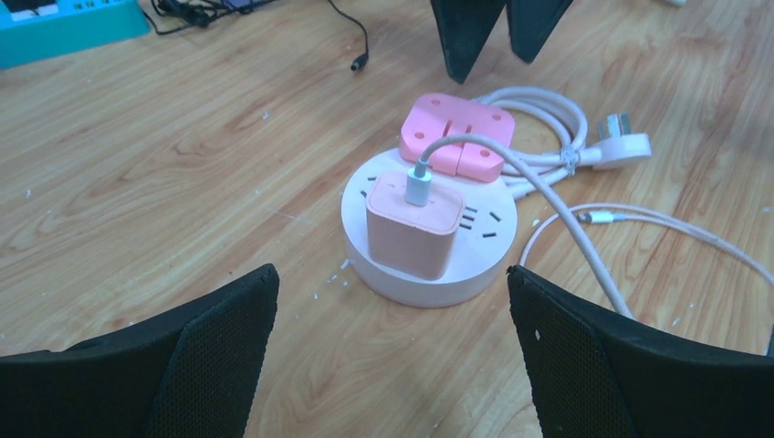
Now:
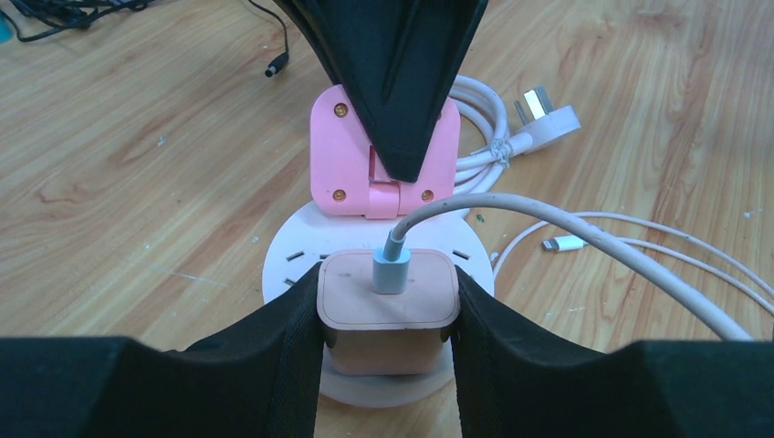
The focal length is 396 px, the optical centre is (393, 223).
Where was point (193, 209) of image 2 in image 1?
[292, 167]
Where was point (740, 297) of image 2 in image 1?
[752, 274]
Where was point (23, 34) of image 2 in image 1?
[159, 29]
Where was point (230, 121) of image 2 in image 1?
[320, 104]
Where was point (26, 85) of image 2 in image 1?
[162, 68]
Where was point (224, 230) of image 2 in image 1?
[317, 185]
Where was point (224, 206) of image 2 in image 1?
[317, 167]
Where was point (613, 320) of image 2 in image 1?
[635, 280]
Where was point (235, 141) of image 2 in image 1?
[325, 119]
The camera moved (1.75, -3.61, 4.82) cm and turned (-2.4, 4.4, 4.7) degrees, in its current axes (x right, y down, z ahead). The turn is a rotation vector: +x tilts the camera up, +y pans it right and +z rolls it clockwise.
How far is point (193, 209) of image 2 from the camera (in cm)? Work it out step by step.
In image 1: (292, 167)
Lens distortion: small
With the camera's turn undone = (292, 167) rotated by (2.4, -4.4, -4.7) degrees = (253, 158)
Parallax in x = 253 - 193 = 60 px
Pixels from centre = 253 - 393 = -140 px
Depth = (focal length * move right - pixels from centre * move ahead) / parallax = (396 * 1.75 - (-140) * 4.82) / 60 = (693 - (-674.8)) / 60 = 1367.8 / 60 = 22.8 cm
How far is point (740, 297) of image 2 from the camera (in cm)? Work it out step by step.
In image 1: (752, 274)
Lens distortion: small
With the camera's turn undone = (752, 274) rotated by (2.4, -4.4, -4.7) degrees = (701, 228)
Parallax in y = 228 - 297 = -69 px
Pixels from centre = 228 - 223 = 5 px
Depth = (focal length * move down - pixels from centre * move ahead) / parallax = (396 * (-3.61) - 5 * 4.82) / (-69) = (-1429.56 - 24.1) / (-69) = -1453.66 / (-69) = 21.1 cm
